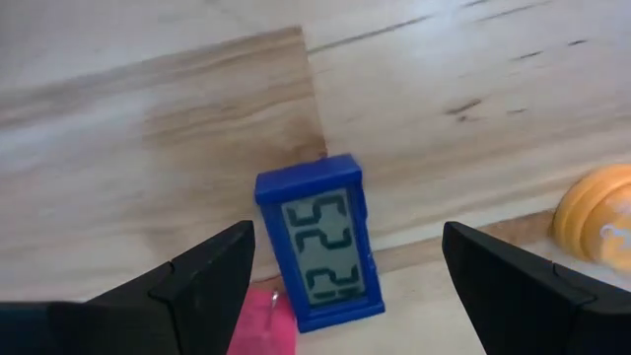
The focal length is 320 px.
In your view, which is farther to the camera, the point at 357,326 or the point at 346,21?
the point at 357,326

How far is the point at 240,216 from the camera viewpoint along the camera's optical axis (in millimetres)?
119

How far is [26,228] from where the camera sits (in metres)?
0.11

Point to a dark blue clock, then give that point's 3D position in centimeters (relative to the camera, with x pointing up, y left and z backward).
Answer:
[320,246], at (-2.2, -0.1, -10.7)

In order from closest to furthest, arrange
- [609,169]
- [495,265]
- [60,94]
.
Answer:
[495,265] → [60,94] → [609,169]

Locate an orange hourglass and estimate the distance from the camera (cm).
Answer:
(596, 213), 12.0 cm

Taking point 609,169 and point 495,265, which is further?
point 609,169

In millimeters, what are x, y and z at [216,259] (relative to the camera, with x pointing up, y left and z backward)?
(-18, 23, -74)

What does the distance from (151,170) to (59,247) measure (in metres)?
0.05

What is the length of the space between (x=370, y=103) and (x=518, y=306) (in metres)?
0.07

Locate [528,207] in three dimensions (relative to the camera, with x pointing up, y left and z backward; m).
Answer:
(-0.011, -0.087, -0.131)

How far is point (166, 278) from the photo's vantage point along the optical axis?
0.210ft

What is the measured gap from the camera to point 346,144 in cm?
11.2

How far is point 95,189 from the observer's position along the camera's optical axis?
110 mm

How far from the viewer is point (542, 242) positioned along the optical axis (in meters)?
0.14

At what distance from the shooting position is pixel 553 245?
140 millimetres

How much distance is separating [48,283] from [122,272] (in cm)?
2.8

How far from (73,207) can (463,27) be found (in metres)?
0.15

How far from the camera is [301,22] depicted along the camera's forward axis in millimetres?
96
